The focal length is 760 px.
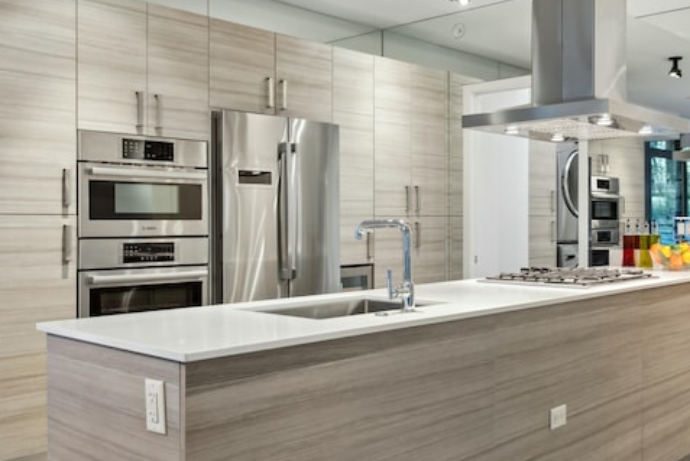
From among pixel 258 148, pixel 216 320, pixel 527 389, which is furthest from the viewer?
pixel 258 148

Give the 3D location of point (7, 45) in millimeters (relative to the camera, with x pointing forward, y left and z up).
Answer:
(3238, 1461, 803)

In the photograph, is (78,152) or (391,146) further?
(391,146)

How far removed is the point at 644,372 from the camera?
11.6 ft

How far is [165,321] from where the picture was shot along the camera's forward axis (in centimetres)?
224

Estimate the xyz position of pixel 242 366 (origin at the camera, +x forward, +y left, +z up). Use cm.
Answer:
(184, 25, -33)

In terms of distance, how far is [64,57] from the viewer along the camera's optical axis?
343 cm

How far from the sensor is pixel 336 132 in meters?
4.73

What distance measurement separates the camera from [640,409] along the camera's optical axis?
3509 mm

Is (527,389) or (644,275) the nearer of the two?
(527,389)

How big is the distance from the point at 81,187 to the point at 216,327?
168cm

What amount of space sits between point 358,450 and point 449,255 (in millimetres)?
3602

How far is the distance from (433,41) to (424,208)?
126 centimetres

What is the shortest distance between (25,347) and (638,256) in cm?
339

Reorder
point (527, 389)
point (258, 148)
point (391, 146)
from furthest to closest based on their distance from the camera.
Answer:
point (391, 146)
point (258, 148)
point (527, 389)

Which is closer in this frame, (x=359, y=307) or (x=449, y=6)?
(x=359, y=307)

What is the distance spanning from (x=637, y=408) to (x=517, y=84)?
8.93 ft

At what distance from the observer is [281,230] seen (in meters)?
4.40

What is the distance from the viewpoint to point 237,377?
182 cm

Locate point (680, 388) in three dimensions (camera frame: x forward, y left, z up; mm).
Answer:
(3858, -1657, -779)

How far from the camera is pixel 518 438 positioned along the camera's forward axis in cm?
276

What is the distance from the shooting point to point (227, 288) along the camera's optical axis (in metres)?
4.12

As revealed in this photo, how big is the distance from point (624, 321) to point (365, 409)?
5.60ft
